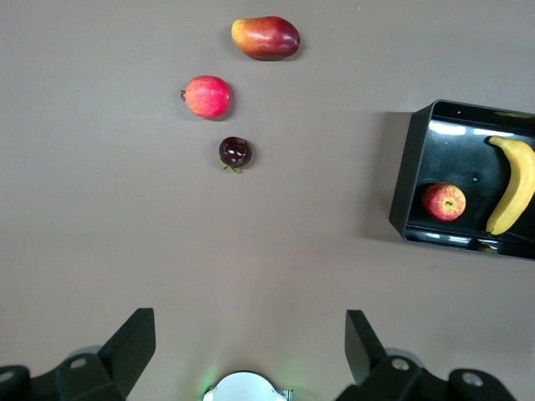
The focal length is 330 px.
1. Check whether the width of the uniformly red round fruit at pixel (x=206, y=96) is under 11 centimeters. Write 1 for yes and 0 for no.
1
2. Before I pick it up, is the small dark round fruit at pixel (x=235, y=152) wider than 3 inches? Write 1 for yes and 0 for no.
0
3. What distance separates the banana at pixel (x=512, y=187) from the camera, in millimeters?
around 609 millimeters
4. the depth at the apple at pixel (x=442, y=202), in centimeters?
around 58.1 centimeters
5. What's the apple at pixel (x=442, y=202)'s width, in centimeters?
around 7.6 centimeters
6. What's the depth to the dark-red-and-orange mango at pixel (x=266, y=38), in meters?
around 0.550 meters
